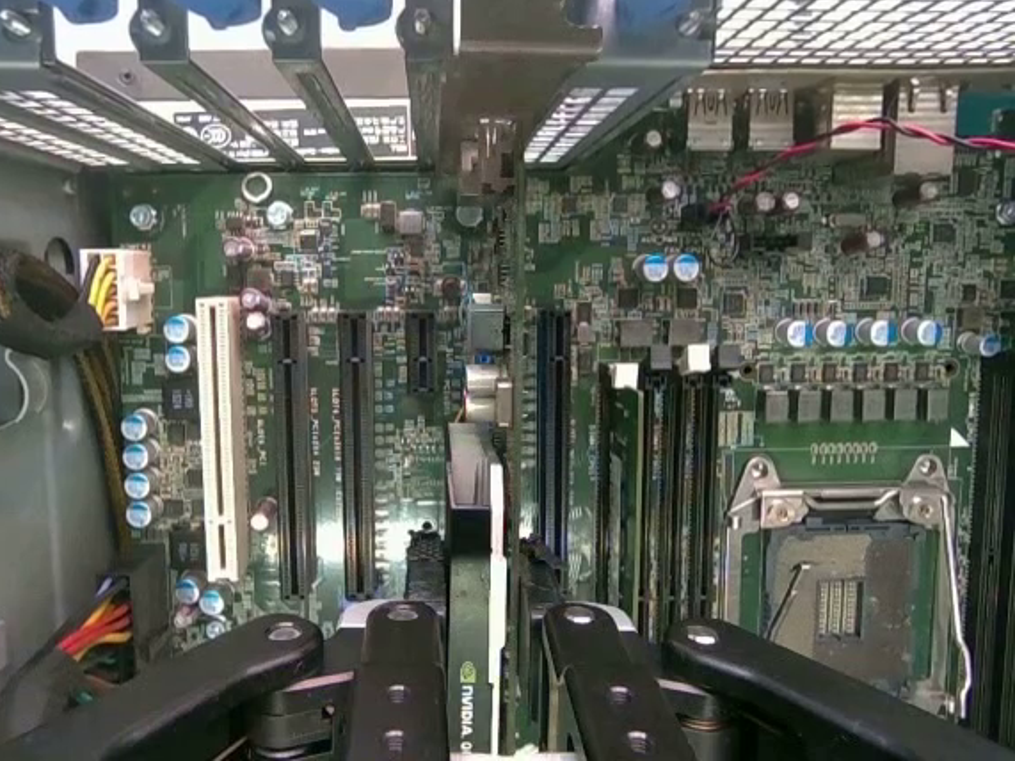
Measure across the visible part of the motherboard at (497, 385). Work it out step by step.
Physical size ≈ 27.5 cm
Endpoints: (122, 354), (978, 425)
Size in the image = √((978 − 122)² + (425 − 354)²) = 859 px
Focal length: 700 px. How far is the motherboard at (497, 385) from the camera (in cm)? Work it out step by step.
Depth = focal length × physical size ÷ size in the image = 700 × 27.5 ÷ 859 = 22.4 cm
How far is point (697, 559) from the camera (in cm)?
22.5
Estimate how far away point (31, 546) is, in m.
0.18
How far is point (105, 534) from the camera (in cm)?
21.9
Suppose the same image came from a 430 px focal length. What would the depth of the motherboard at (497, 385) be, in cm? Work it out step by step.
Depth = focal length × physical size ÷ size in the image = 430 × 27.5 ÷ 859 = 13.8 cm
